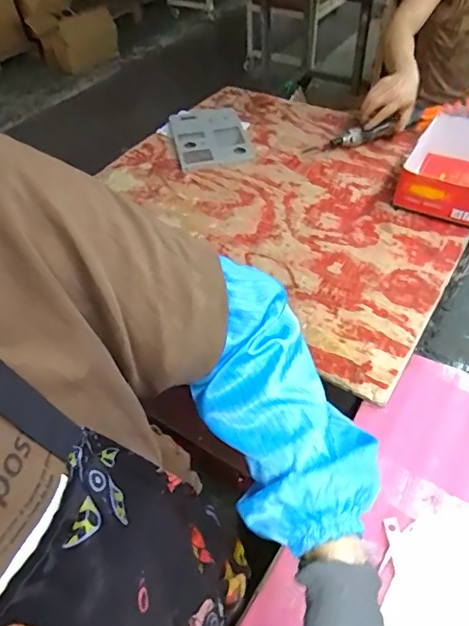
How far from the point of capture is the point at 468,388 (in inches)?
27.43

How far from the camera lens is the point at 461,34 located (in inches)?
61.09

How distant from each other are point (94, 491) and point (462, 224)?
2.955 ft

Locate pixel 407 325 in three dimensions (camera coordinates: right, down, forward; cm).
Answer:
(28.1, 2.1, 77.0)

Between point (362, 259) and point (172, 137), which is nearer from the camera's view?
point (362, 259)

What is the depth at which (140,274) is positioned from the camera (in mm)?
282

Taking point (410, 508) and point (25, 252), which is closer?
point (25, 252)

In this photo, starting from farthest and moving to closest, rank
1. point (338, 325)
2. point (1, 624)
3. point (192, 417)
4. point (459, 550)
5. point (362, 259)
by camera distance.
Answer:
1. point (362, 259)
2. point (338, 325)
3. point (192, 417)
4. point (459, 550)
5. point (1, 624)

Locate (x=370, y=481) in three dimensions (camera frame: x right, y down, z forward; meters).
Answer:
(0.090, 0.112, 0.315)

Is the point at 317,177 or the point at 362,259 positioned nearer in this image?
the point at 362,259

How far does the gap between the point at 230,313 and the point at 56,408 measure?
137mm

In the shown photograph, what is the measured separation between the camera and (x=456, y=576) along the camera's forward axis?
1.709ft

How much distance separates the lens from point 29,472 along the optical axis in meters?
0.218

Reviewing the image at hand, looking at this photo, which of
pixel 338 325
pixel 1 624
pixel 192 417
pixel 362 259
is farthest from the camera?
pixel 362 259

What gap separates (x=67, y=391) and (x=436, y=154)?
114.4cm

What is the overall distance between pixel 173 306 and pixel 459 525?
47.6 cm

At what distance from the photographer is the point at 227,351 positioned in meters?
0.340

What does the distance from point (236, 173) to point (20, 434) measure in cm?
99.9

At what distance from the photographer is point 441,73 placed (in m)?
1.660

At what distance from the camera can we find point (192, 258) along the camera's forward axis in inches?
12.70

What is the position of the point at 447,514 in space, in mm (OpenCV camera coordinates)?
(258, 244, 574)

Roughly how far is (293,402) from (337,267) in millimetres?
573

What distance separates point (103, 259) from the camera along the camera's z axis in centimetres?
25.7
